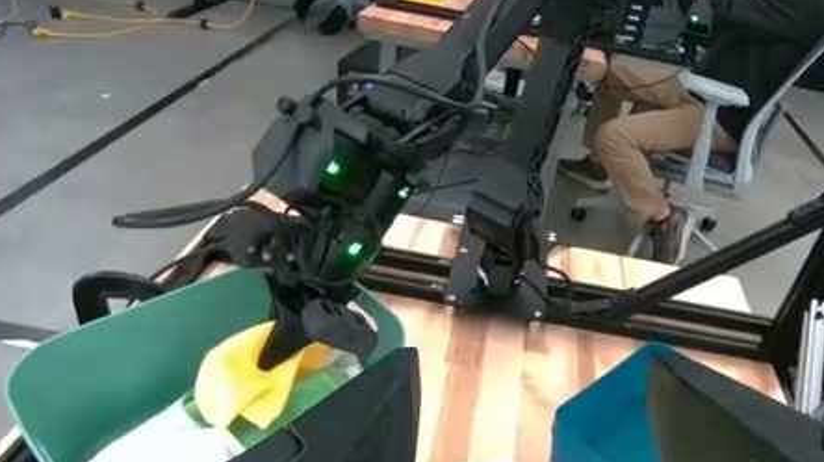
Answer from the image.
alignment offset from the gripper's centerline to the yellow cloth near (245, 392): left: 21.1 cm, down: 20.8 cm
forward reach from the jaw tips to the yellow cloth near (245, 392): 33.5 cm
